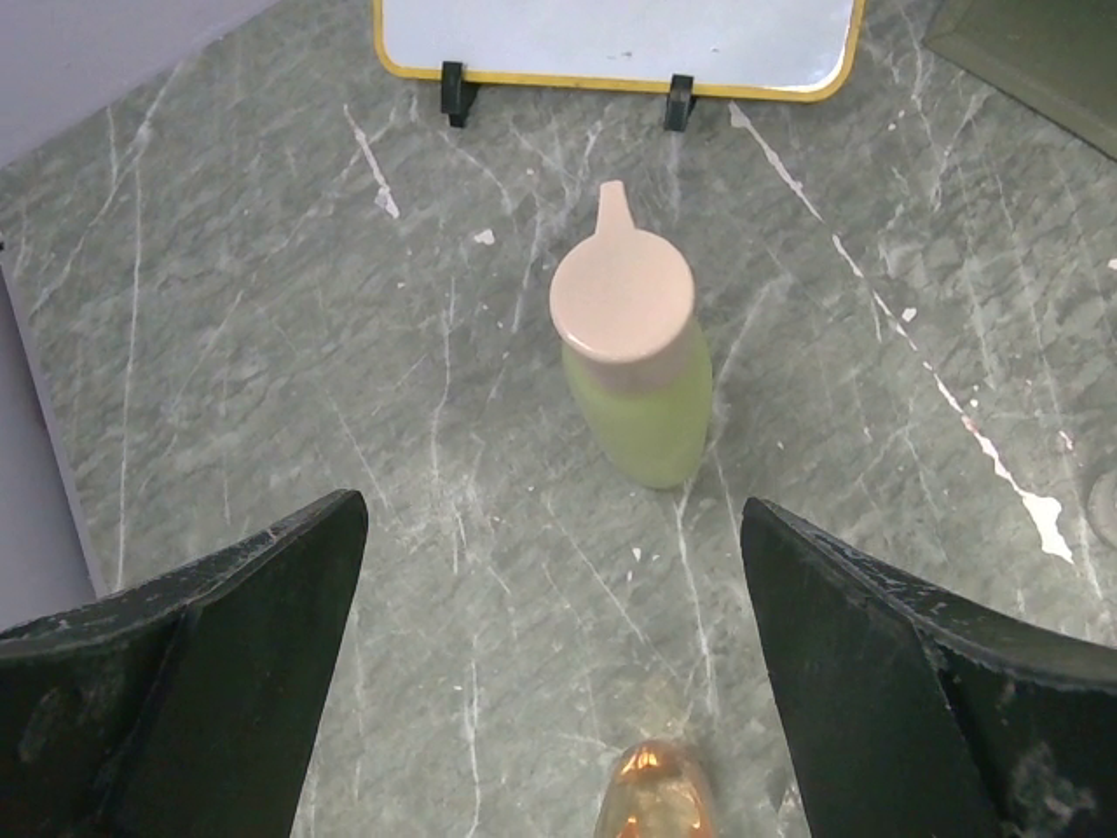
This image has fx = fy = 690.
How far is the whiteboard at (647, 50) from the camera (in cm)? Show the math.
Actual span ~ 29.6 cm
Edge pixels: (377, 50), (852, 50)
Span in pixels = 852 - 377 = 475 px
Distance from the camera = focal length * actual span / span in pixels = 690 * 29.6 / 475 = 43.0 cm
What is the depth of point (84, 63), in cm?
49.8
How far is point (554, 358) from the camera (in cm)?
41.7
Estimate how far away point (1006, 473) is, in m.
0.36
